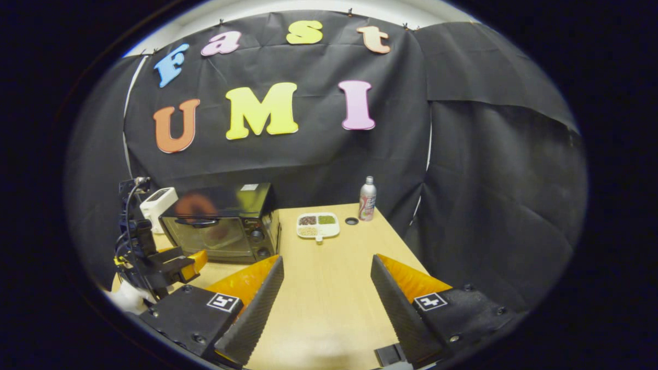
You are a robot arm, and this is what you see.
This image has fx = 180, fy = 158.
Input: So which is further, point (315,215) or the oven at (222,223)?
Output: point (315,215)
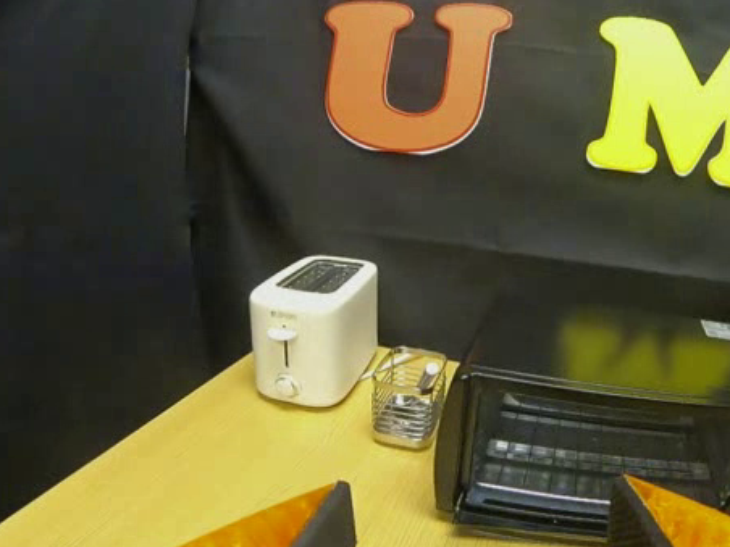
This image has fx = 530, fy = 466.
Input: So which is further, point (304,207) or the black electric oven at (632,430)?
Output: point (304,207)
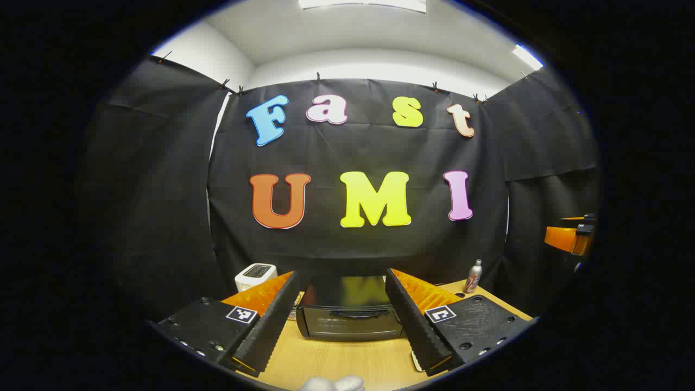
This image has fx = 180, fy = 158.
Input: So which is further, the black electric oven at (350,307) or the slim can at (474,277)?
Output: slim can
